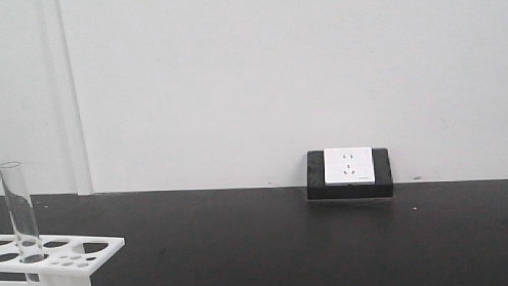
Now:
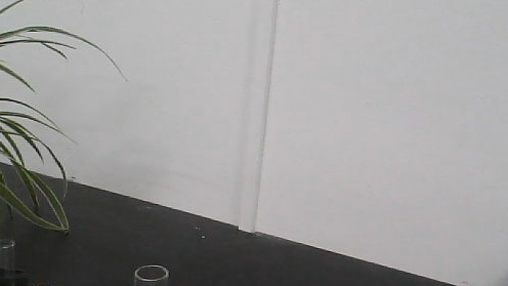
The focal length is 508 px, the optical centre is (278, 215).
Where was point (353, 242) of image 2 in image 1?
[180, 177]
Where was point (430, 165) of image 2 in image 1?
[219, 99]
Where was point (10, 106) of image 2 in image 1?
out of view
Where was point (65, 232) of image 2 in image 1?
out of view
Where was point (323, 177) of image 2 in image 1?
[139, 130]
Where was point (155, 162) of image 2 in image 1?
out of view
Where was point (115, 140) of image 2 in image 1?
out of view
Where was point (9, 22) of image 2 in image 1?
out of view
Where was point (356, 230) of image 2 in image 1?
[179, 166]
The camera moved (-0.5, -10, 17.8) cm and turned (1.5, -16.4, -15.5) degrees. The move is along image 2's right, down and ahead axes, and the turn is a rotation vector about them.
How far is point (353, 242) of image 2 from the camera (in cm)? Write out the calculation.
In image 1: (180, 177)
Lens distortion: small
Without the rotation = (180, 177) rotated by (-1.5, 16.4, 15.5) degrees = (337, 186)
Disparity in y = 186 - 242 = -56 px
Pixels from centre = 186 - 215 = -29 px
Depth = (focal length · move down - pixels from centre · move ahead) / disparity = (508 · (-10) - (-29) · 17.8) / (-56) = (-5080 - (-516.2)) / (-56) = -4563.8 / (-56) = 81.5 cm
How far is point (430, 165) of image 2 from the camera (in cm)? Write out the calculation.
In image 1: (219, 99)
Lens distortion: small
Without the rotation = (219, 99) rotated by (-1.5, 16.4, 15.5) degrees = (396, 119)
Disparity in y = 119 - 165 = -46 px
Pixels from centre = 119 - 215 = -96 px
Depth = (focal length · move down - pixels from centre · move ahead) / disparity = (508 · (-10) - (-96) · 17.8) / (-46) = (-5080 - (-1708.8)) / (-46) = -3371.2 / (-46) = 73.3 cm
